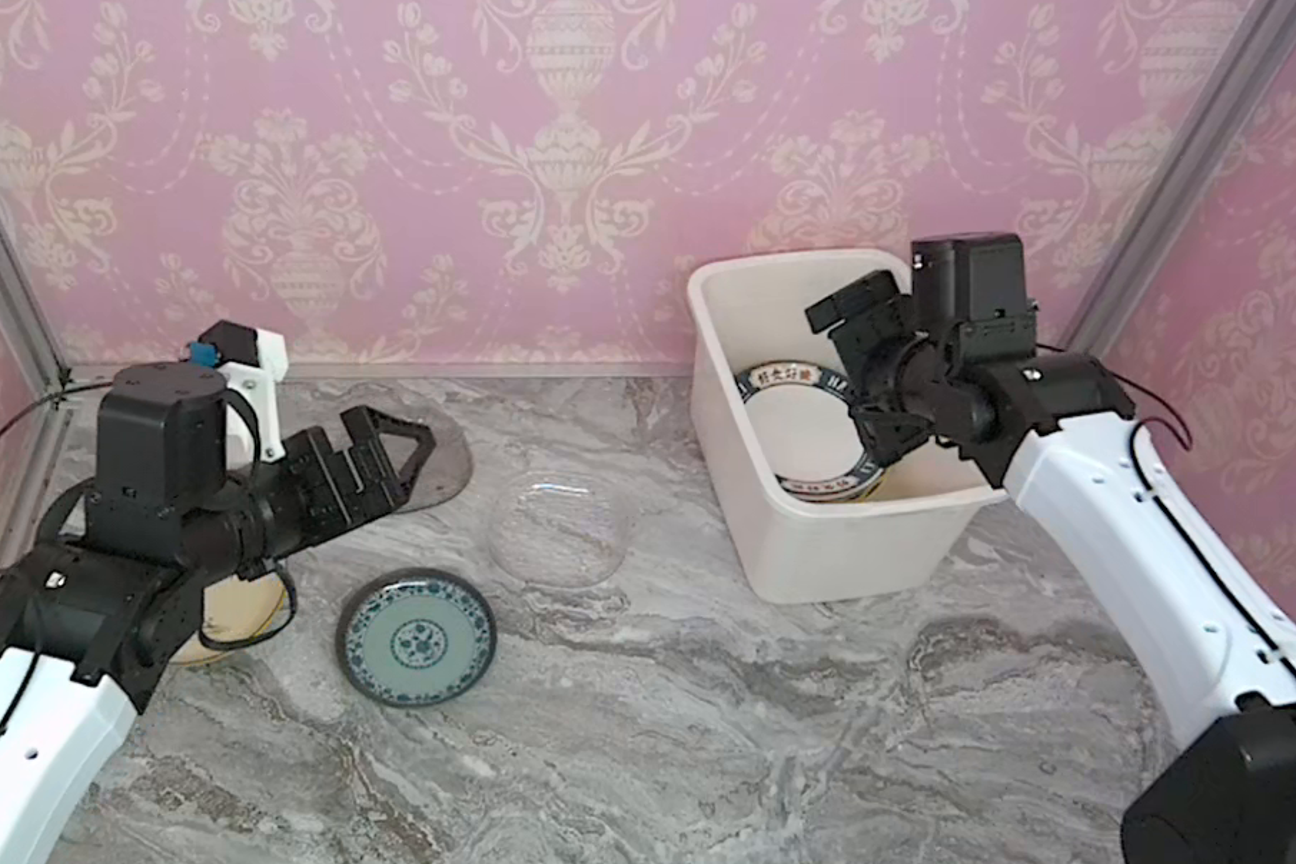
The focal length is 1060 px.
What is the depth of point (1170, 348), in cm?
110.7
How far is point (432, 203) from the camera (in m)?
1.099
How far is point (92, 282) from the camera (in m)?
1.178
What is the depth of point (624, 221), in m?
1.118
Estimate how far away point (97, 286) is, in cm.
118.2
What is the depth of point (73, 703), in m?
0.467
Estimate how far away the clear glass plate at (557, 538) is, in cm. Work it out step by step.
Edges: (514, 495), (600, 581)
Actual size ≈ 12.9 cm
Size in the image = √((600 − 514)² + (581 − 495)²) = 122 px
Depth = focal length × actual size / size in the image = 1060 × 12.9 / 122 = 112.1 cm
